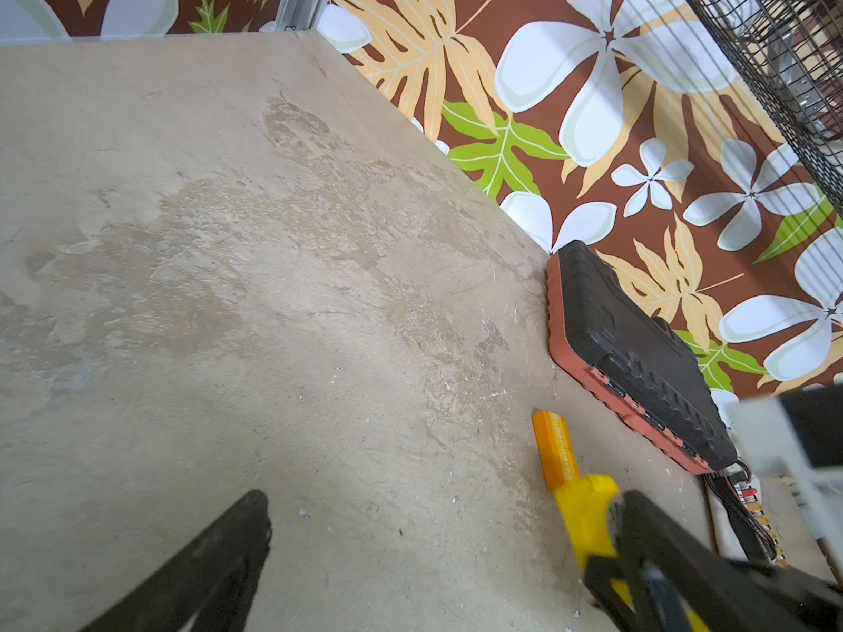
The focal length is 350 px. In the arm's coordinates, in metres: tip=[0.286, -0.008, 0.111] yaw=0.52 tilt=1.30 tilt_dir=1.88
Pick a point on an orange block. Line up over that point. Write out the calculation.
Orange block: pixel (555, 448)
Where the gripper would land: (298, 580)
Gap right in the picture ≈ 0.175 m
Gap up in the picture ≈ 0.093 m
Picture right, in the arm's axes = (cos(yaw), sin(yaw)) = (cos(0.52), sin(0.52)) = (0.868, 0.497)
Picture up, in the arm's axes = (-sin(yaw), cos(yaw)) = (-0.497, 0.868)
Move = gap right * picture right + gap up * picture up = 0.175 * (0.868, 0.497) + 0.093 * (-0.497, 0.868) = (0.106, 0.168) m
Target = tip + move = (0.286, -0.008) + (0.106, 0.168) = (0.392, 0.160) m
Distance to move = sqrt(0.106^2 + 0.168^2) = 0.199 m
Lined up before the move (within 0.02 m)? 0.199 >= 0.02, so no
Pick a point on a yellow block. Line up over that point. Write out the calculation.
Yellow block: pixel (588, 514)
Where the gripper would land: (298, 580)
Gap right in the picture ≈ 0.143 m
Gap up in the picture ≈ 0.034 m
Picture right, in the arm's axes = (cos(yaw), sin(yaw)) = (cos(0.52), sin(0.52)) = (0.868, 0.497)
Picture up, in the arm's axes = (-sin(yaw), cos(yaw)) = (-0.497, 0.868)
Move = gap right * picture right + gap up * picture up = 0.143 * (0.868, 0.497) + 0.034 * (-0.497, 0.868) = (0.107, 0.101) m
Target = tip + move = (0.286, -0.008) + (0.107, 0.101) = (0.393, 0.093) m
Distance to move = sqrt(0.107^2 + 0.101^2) = 0.147 m
Lined up before the move (within 0.02 m)? 0.147 >= 0.02, so no
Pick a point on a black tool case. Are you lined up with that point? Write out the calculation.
Black tool case: pixel (635, 351)
Where the gripper would land: (298, 580)
Gap right in the picture ≈ 0.288 m
Gap up in the picture ≈ 0.205 m
Picture right, in the arm's axes = (cos(yaw), sin(yaw)) = (cos(0.52), sin(0.52)) = (0.868, 0.497)
Picture up, in the arm's axes = (-sin(yaw), cos(yaw)) = (-0.497, 0.868)
Move = gap right * picture right + gap up * picture up = 0.288 * (0.868, 0.497) + 0.205 * (-0.497, 0.868) = (0.148, 0.321) m
Target = tip + move = (0.286, -0.008) + (0.148, 0.321) = (0.434, 0.313) m
Distance to move = sqrt(0.148^2 + 0.321^2) = 0.353 m
Lined up (within 0.02 m)? 0.353 >= 0.02, so no
